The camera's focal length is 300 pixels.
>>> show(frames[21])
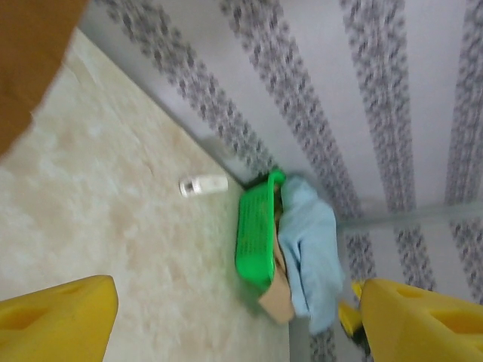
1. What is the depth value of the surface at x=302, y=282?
The distance between the lens and the surface at x=302, y=282 is 58 cm.
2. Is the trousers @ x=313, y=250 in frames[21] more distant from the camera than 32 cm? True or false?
true
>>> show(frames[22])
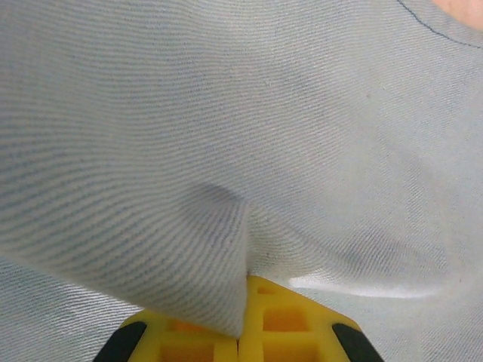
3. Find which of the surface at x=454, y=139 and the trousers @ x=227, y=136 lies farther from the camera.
For the surface at x=454, y=139 versus the trousers @ x=227, y=136, the deeper object is the surface at x=454, y=139.
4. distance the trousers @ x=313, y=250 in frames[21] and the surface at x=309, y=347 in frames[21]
As the crow flies, the trousers @ x=313, y=250 in frames[21] to the surface at x=309, y=347 in frames[21] is 37 cm.
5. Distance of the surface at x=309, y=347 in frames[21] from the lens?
The surface at x=309, y=347 in frames[21] lies at roughly 81 cm from the camera.
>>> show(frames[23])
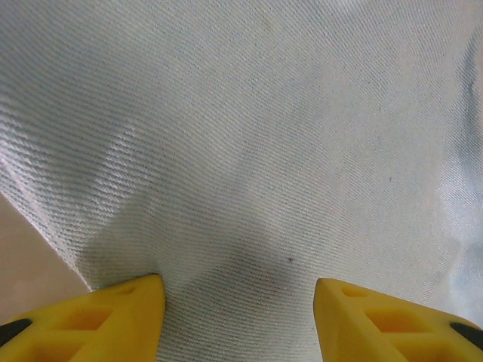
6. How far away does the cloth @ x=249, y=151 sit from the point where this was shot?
In camera coordinates, the cloth @ x=249, y=151 has a depth of 11 cm.
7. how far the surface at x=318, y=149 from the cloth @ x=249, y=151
The cloth @ x=249, y=151 lies at a distance from the surface at x=318, y=149 of about 4 cm.
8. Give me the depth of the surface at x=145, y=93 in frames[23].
The surface at x=145, y=93 in frames[23] lies at roughly 9 cm from the camera.
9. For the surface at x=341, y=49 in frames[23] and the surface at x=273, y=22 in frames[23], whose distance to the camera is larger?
Of the surface at x=341, y=49 in frames[23] and the surface at x=273, y=22 in frames[23], the camera is farther from the surface at x=341, y=49 in frames[23].
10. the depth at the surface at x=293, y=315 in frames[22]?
The surface at x=293, y=315 in frames[22] is at a depth of 7 cm.
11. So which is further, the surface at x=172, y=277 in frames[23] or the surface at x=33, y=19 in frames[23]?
Of the surface at x=172, y=277 in frames[23] and the surface at x=33, y=19 in frames[23], the camera is farther from the surface at x=172, y=277 in frames[23].
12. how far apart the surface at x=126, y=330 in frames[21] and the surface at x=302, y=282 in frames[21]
The distance from the surface at x=126, y=330 in frames[21] to the surface at x=302, y=282 in frames[21] is 34 cm.
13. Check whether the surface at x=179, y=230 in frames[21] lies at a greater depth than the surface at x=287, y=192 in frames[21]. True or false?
false
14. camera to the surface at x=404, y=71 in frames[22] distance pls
From where the picture was taken, the surface at x=404, y=71 in frames[22] is about 16 cm away.
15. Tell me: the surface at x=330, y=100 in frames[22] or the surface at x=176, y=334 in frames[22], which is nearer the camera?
Between the surface at x=330, y=100 in frames[22] and the surface at x=176, y=334 in frames[22], the lens is nearest to the surface at x=176, y=334 in frames[22].
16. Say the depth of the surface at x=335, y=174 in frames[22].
The z-distance from the camera to the surface at x=335, y=174 in frames[22] is 15 cm.
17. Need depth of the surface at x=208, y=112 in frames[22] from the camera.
The z-distance from the camera to the surface at x=208, y=112 in frames[22] is 12 cm.
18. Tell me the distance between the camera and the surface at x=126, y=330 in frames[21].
Relative to the camera, the surface at x=126, y=330 in frames[21] sits at a depth of 35 cm.
